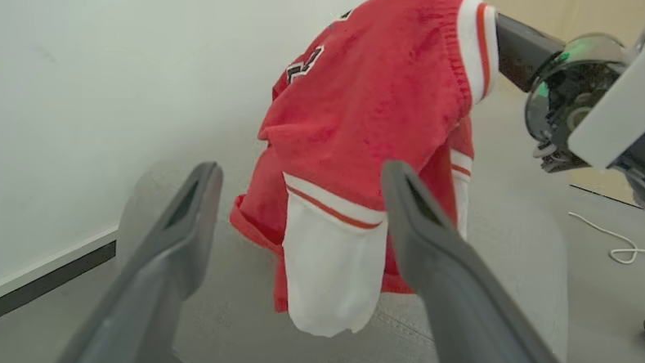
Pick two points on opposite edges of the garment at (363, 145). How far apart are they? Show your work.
True size ≈ 12.3 cm
Endpoints: (267, 113), (467, 180)
Size in pixels = √((467 - 267)² + (180 - 113)²) = 211 px
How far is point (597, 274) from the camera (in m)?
1.049
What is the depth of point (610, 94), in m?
0.162
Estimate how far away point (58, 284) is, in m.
0.743
